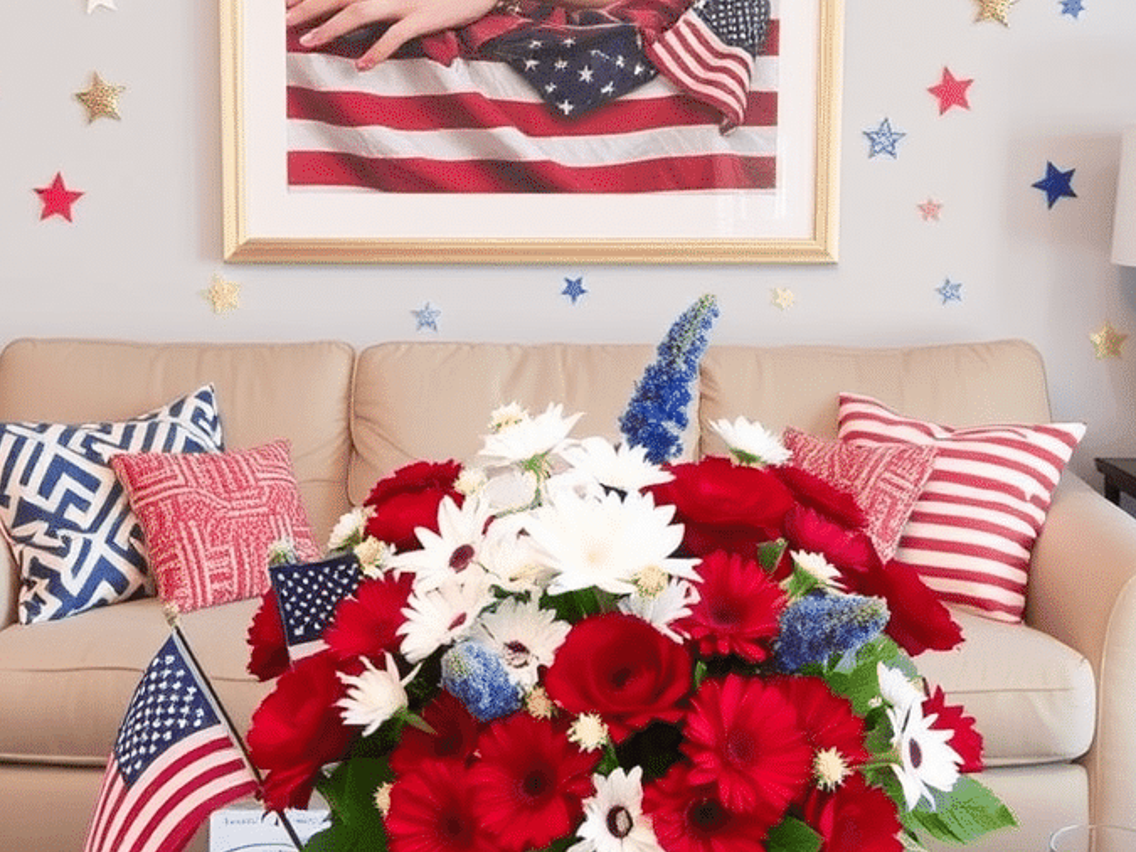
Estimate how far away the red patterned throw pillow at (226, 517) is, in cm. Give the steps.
Opposite edges: (143, 536), (300, 492)
Physical size ≈ 28.5 cm
Apparent size = √((300 - 143)² + (536 - 492)²) = 163 px
Focal length ≈ 1910 px
Distance from the camera = focal length · physical size / apparent size = 1910 · 28.5 / 163 = 334.0 cm
